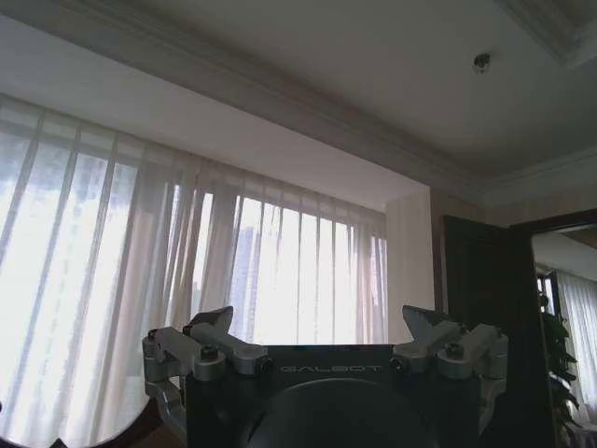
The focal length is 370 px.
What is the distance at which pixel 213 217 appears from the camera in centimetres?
257.5

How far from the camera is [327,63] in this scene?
5.799 feet

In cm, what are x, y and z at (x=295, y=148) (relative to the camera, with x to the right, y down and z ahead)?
(-2.7, -46.8, 216.6)

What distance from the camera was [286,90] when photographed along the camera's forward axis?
192.3cm

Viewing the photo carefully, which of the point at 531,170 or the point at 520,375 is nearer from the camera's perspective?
the point at 520,375

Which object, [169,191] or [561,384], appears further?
[561,384]

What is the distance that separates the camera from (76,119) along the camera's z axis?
2.174 metres

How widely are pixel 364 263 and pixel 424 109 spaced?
5.223ft

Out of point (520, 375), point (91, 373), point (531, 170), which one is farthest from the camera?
point (531, 170)

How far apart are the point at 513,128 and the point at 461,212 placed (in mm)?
712

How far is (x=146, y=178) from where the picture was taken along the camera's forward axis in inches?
92.31

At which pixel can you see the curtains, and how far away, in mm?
(140, 280), 2204 mm

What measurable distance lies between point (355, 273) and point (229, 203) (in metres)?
1.278

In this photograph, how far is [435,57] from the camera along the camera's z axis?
1.664 m

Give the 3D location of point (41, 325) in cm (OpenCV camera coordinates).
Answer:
(-134.0, 50.3, 189.2)

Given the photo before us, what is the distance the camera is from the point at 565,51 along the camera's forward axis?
1.588m

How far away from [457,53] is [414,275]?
4.604 feet

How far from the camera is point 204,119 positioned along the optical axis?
6.297 feet
